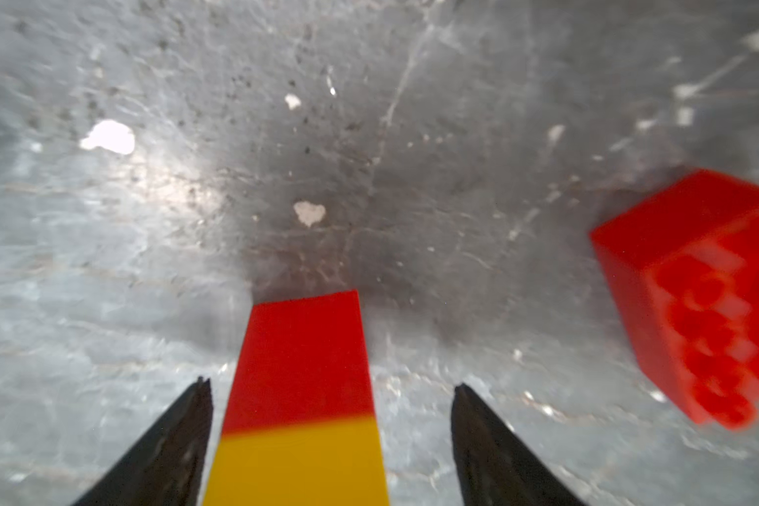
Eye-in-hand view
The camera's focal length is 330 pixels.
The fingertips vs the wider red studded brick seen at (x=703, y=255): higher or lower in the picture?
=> lower
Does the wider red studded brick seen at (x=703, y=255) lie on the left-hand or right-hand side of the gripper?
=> right
